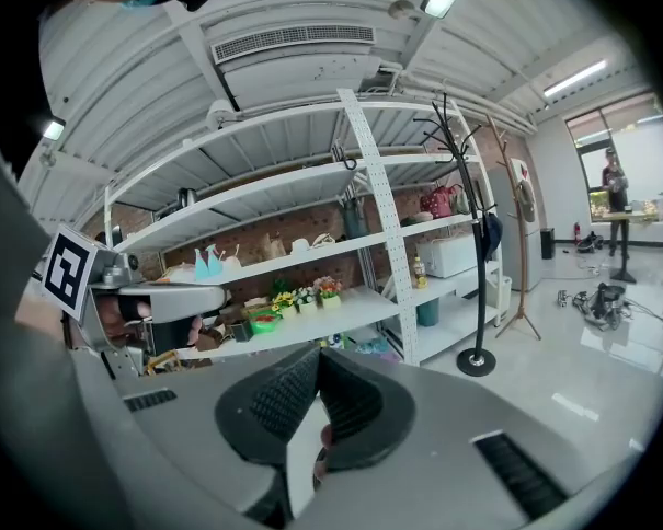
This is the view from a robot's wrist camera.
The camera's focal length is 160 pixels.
Pixel (286, 192) has a depth from the camera of 93.9 centimetres.
The camera sees pixel (227, 321) at a depth of 101.4 centimetres.
The distance of pixel (286, 192) from pixel (301, 267) is about 70.2 centimetres.
Of the two, pixel (279, 116) and pixel (416, 177), the one nearest the camera is pixel (279, 116).
The distance of pixel (279, 116) from pixel (198, 150) is about 54.6 centimetres.
The distance from pixel (227, 321) to pixel (323, 222) is 111.4 centimetres.
Measured from the camera, pixel (301, 267) is 145.9 centimetres away.
